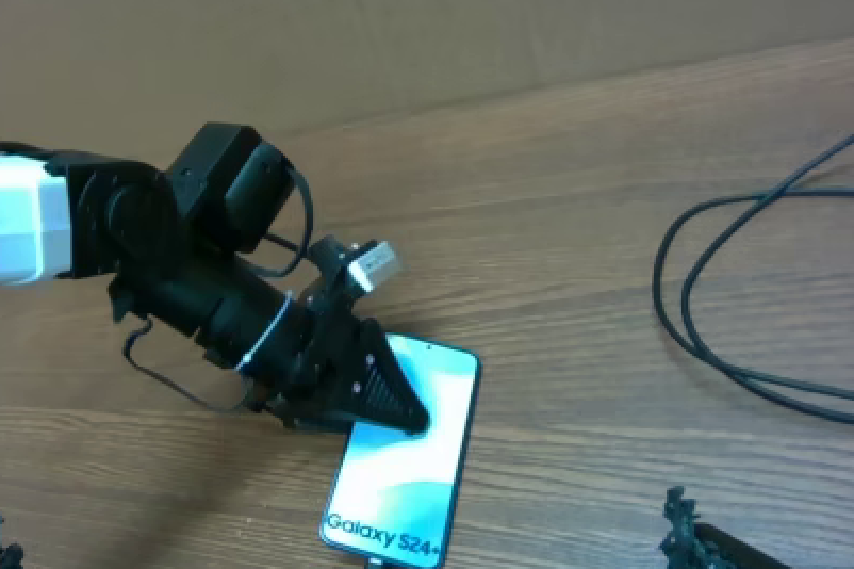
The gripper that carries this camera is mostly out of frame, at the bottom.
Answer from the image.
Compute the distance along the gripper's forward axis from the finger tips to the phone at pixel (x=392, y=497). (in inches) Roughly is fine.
11 inches.
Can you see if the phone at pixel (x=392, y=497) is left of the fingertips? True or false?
False.
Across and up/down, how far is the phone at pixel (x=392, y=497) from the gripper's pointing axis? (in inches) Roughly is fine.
1 inch right; 9 inches down.
